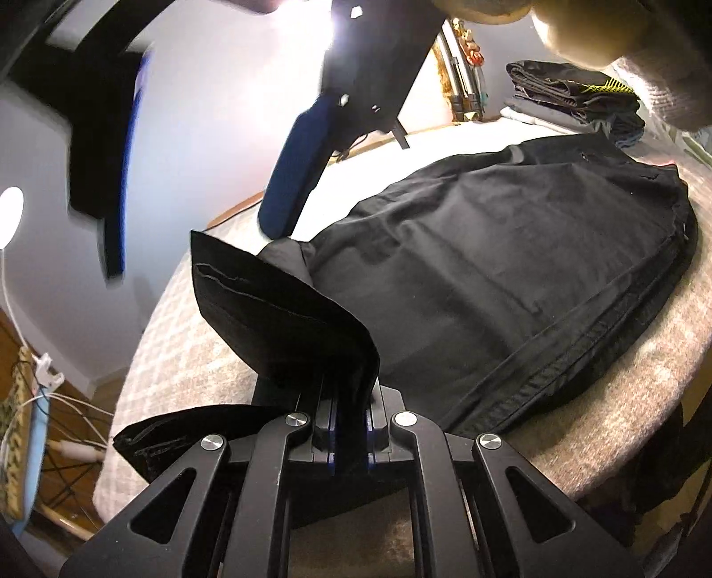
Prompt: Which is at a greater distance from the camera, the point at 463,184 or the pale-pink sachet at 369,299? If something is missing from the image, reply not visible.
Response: not visible

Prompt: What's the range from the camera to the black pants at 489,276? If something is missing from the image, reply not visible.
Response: The black pants at 489,276 has a depth from the camera of 0.154 meters.

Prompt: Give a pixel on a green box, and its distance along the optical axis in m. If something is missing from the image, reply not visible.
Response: not visible

